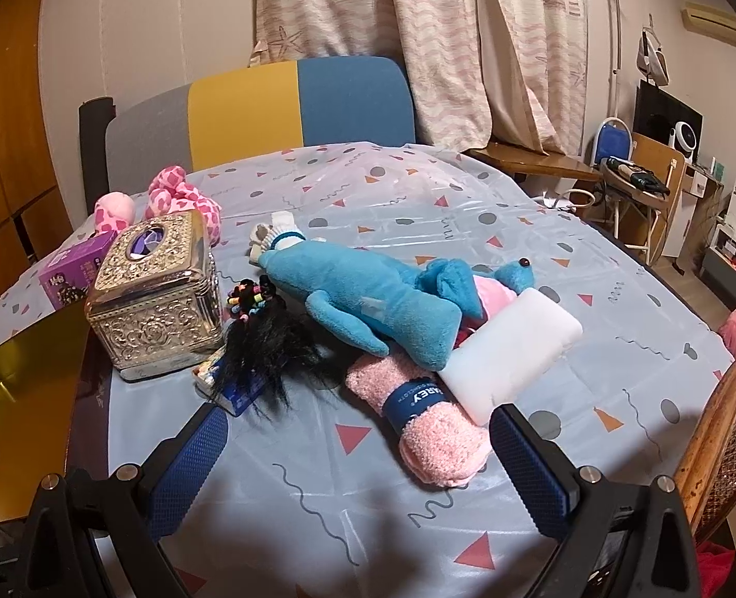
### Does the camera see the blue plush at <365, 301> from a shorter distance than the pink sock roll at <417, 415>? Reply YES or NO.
NO.

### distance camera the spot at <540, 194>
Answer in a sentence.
That's 37.9in.

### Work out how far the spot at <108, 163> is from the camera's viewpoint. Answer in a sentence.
It's roughly 31.4in from the lens.

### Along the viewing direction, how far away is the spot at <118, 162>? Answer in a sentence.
It's 31.7in away.

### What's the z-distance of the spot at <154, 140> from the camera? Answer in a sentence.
It's roughly 31.8in from the lens.

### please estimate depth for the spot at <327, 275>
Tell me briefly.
Roughly 10.1in from the viewpoint.

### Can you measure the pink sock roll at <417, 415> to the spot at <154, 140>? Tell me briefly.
About 45.5in, straight-line.

